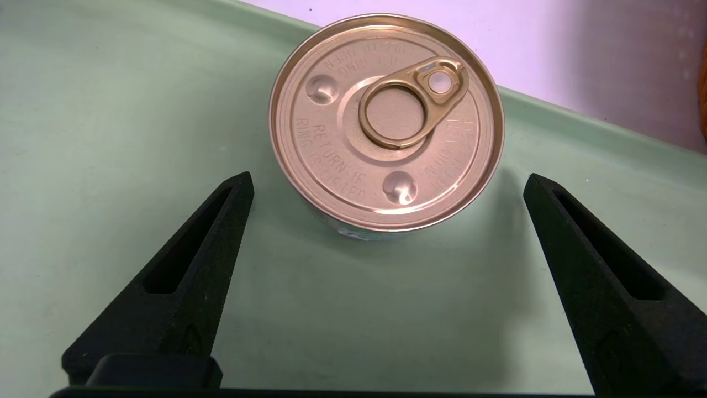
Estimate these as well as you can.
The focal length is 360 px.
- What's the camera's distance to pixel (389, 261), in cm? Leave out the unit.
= 12.6
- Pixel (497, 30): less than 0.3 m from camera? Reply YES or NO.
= YES
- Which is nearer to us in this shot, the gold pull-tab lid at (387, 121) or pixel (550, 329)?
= gold pull-tab lid at (387, 121)
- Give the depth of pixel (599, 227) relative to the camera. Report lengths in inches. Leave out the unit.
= 3.5
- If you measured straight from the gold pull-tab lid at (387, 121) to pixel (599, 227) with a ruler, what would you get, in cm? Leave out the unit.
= 6.1
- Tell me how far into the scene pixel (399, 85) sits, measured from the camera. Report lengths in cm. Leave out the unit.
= 10.2
